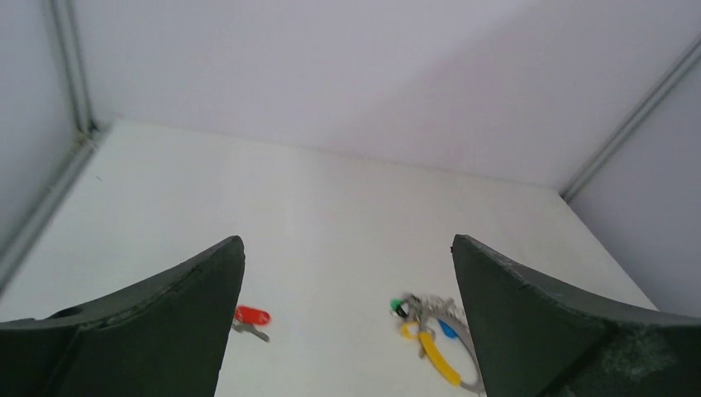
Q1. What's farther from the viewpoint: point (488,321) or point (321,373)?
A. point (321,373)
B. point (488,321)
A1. A. point (321,373)

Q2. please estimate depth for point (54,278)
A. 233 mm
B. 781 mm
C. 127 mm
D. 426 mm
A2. D. 426 mm

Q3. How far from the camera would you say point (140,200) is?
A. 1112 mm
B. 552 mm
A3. B. 552 mm

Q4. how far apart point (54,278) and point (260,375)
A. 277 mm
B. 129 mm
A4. A. 277 mm

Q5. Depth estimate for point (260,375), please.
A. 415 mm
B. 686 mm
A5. A. 415 mm

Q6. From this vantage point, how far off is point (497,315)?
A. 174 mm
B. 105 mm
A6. B. 105 mm

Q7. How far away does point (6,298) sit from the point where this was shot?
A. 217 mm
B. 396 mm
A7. B. 396 mm

